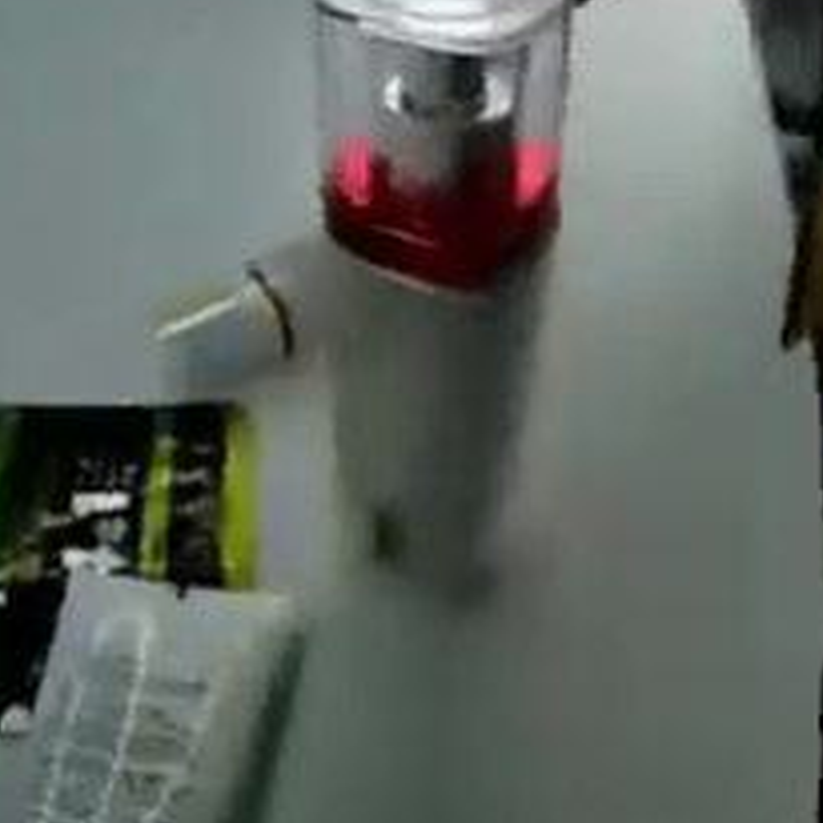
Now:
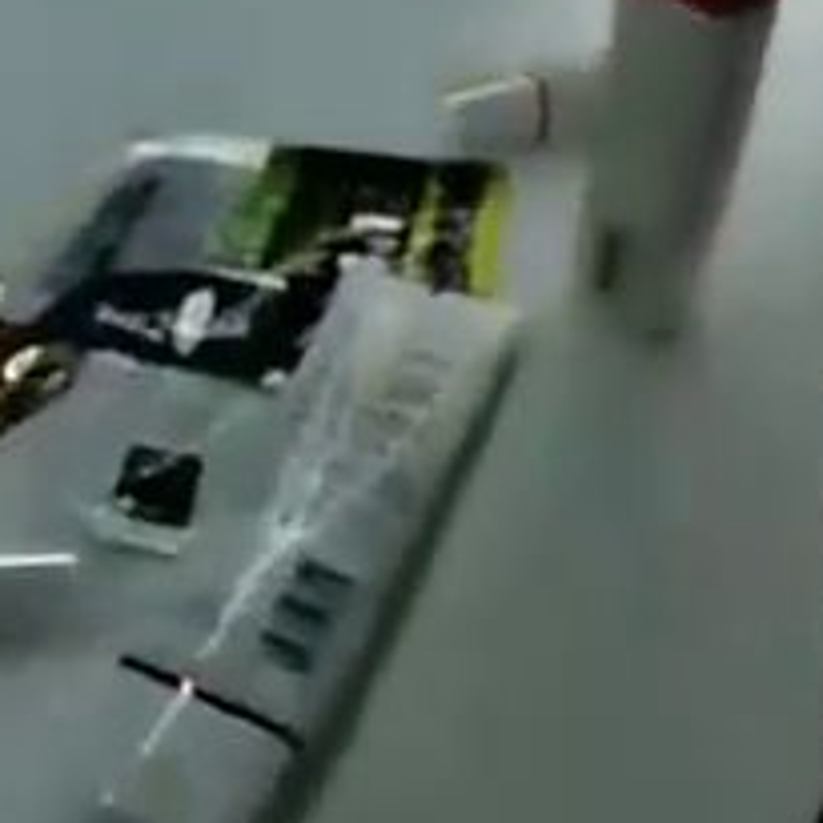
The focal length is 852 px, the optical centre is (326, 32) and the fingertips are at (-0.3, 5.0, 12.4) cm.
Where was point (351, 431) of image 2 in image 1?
[98, 800]
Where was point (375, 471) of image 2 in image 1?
out of view
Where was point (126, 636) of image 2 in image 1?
out of view
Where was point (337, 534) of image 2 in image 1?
out of view
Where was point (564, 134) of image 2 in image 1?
[309, 347]
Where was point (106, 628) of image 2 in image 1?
out of view
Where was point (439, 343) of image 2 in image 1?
[190, 661]
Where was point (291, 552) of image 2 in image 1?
out of view
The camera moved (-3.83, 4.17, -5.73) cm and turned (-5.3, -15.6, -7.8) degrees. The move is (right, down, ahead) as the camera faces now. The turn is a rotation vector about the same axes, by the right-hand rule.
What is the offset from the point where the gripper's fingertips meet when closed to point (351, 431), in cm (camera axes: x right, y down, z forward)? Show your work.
Same point in image 1: (98, 800)
Lens distortion: too large to triangulate
Depth by eye ~ 20.1 cm
Right of the camera ~ 0.6 cm
Down from the camera ~ 10.2 cm
From the fingertips = (right, down, depth) - fingertips = (0.6, 10.2, 20.1) - (-0.3, 5.0, 12.4) = (0.9, 5.2, 7.7) cm
Between the fingers? no
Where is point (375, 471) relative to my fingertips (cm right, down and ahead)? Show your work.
Same point in image 1: out of view, so can't triangulate
Depth by eye ~ 18.7 cm
Right of the camera ~ 1.2 cm
Down from the camera ~ 10.6 cm
From the fingertips = (right, down, depth) - fingertips = (1.2, 10.6, 18.7) - (-0.3, 5.0, 12.4) = (1.5, 5.6, 6.3) cm
Between the fingers? no
